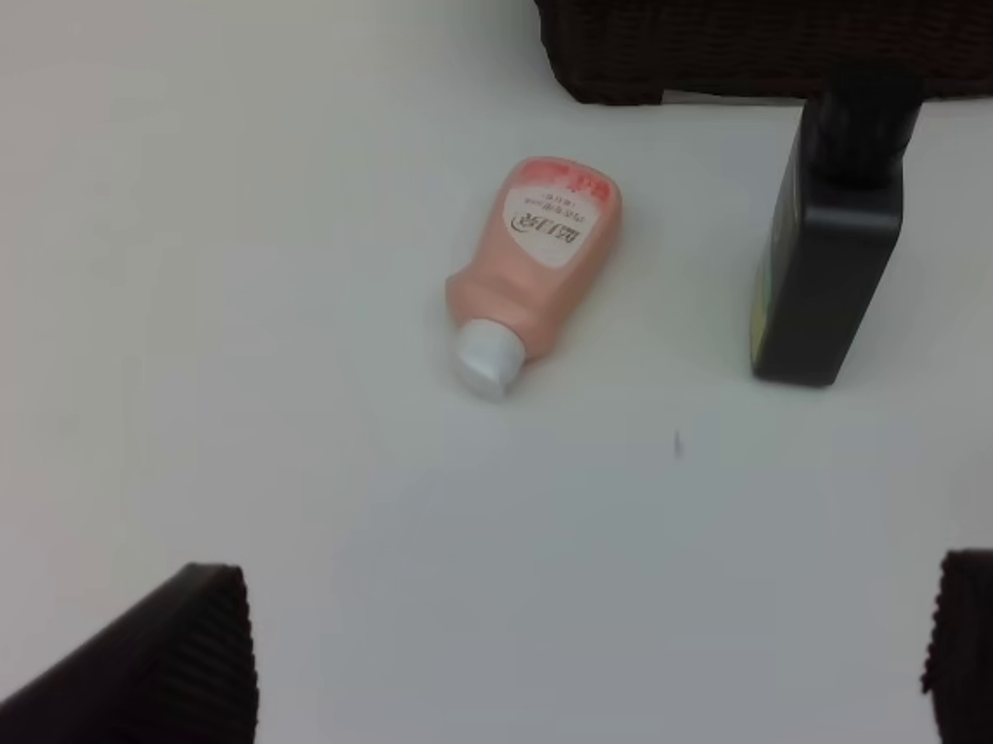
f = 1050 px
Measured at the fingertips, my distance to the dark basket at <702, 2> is 0.39 meters.
